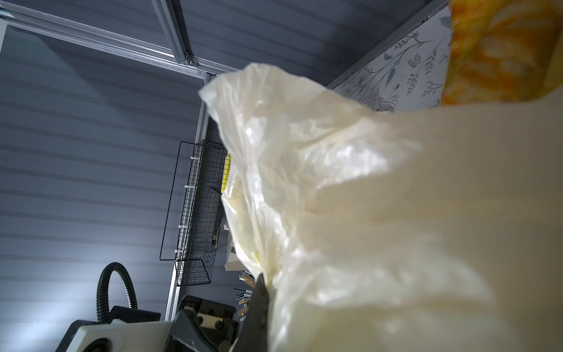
> In this photo, does the point at [194, 147] lie less than 40 centimetres from the point the shot was taken from? Write 1 for yes and 0 for no.
0
> Distance of the point at [38, 58] from the lens?
~56.8 centimetres
> please estimate depth for the point at [155, 51]
~61.6 centimetres
